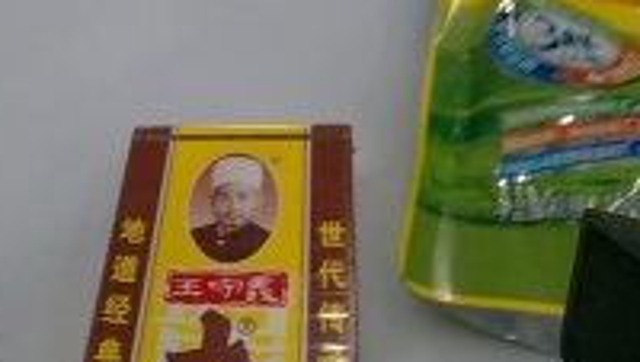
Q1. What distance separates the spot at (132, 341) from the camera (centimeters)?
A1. Depth: 14.5 cm.

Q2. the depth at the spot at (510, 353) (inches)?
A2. About 6.7 in.

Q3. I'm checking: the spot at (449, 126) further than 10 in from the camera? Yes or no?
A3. no

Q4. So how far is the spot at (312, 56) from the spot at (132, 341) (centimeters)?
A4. About 12.4 cm apart.

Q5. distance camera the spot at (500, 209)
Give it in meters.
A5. About 0.165 m from the camera.

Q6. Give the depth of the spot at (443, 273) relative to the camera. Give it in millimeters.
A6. It's roughly 156 mm from the lens.

